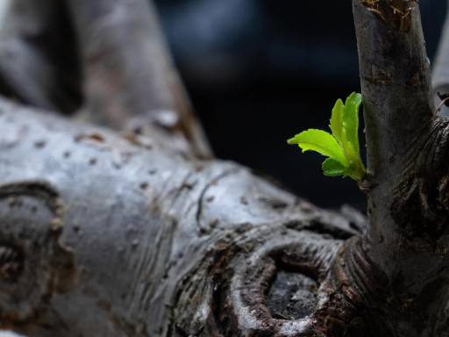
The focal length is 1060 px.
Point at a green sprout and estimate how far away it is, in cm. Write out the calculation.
Pixel: (338, 140)
Edge pixels: (333, 175), (350, 94)
Size in the image = √((350 - 333)² + (175 - 94)²) = 83 px
Real size ≈ 1.5 cm
Distance from the camera = focal length · real size / size in the image = 1060 · 1.5 / 83 = 19.2 cm
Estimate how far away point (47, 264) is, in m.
0.248
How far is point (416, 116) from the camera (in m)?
0.185
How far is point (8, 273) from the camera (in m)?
0.249
